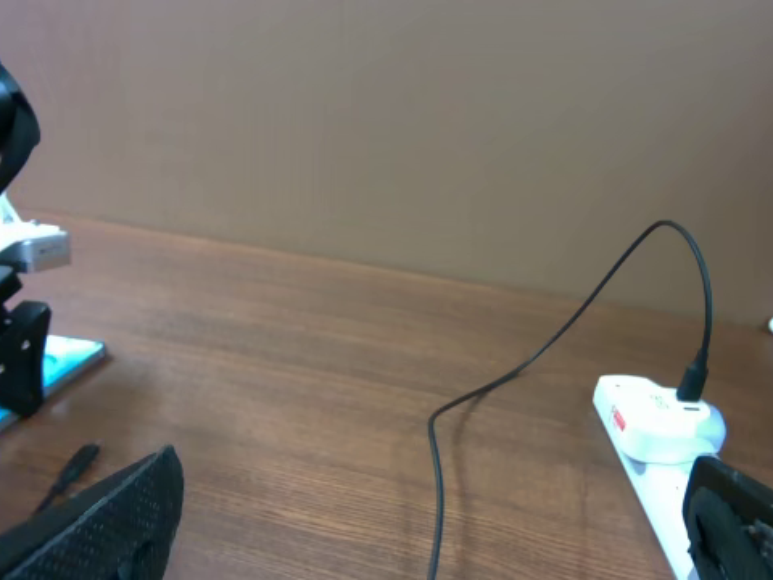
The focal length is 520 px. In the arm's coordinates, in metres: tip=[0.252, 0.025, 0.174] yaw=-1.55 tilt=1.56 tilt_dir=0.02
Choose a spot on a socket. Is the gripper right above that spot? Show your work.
Socket: at (669, 513)
Going straight down, the gripper lands: below the picture
Error right in the picture ≈ 0.156 m
Error up in the picture ≈ 0.152 m
Picture right, in the arm's axes = (cos(yaw), sin(yaw)) = (cos(-1.55), sin(-1.55)) = (0.021, -1.000)
Picture up, in the arm's axes = (-sin(yaw), cos(yaw)) = (1.000, 0.021)
Move = error right * picture right + error up * picture up = 0.156 * (0.021, -1.000) + 0.152 * (1.000, 0.021) = (0.155, -0.153) m
Goal = tip + move = (0.252, 0.025) + (0.155, -0.153) = (0.407, -0.128) m
Distance to move = sqrt(0.155^2 + (-0.153)^2) = 0.218 m
Lined up (within 0.02 m)? 0.218 >= 0.02, so no
